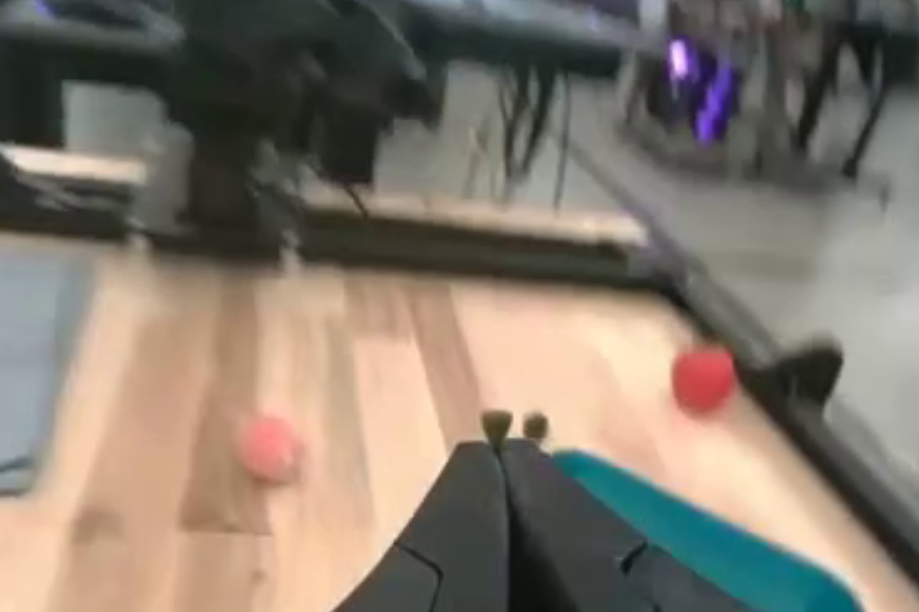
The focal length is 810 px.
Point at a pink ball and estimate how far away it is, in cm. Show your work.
Location: (267, 444)
Endpoints: (271, 416), (271, 481)
Span in the image = 481 - 416 = 65 px
True span ≈ 3.1 cm
Distance = focal length * true span / span in the image = 810 * 3.1 / 65 = 38.6 cm
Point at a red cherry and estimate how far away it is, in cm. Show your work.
Location: (703, 366)
Endpoints: (703, 347), (703, 414)
Span in the image = 414 - 347 = 67 px
True span ≈ 4.3 cm
Distance = focal length * true span / span in the image = 810 * 4.3 / 67 = 52.0 cm
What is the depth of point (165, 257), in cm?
57.2
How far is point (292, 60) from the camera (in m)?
0.536
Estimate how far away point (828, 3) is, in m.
4.290
